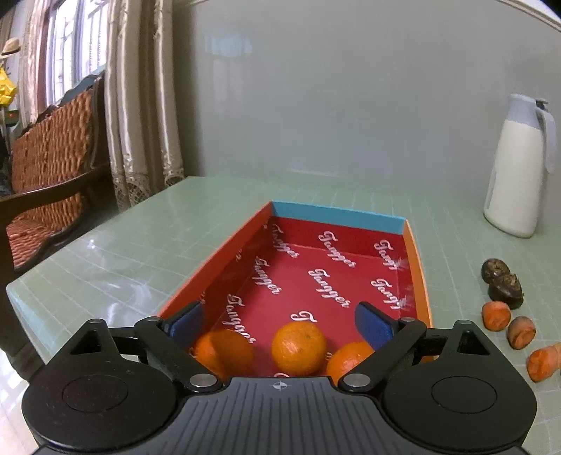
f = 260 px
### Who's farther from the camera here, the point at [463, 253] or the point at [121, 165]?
The point at [121, 165].

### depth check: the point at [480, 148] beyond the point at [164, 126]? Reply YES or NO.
NO.

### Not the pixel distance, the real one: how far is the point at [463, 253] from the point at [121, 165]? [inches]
Approximately 31.6 inches.

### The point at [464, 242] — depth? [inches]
Approximately 13.6 inches.

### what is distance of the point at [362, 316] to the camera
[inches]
Approximately 4.9 inches.

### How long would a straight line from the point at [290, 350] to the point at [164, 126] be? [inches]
Approximately 26.5 inches.

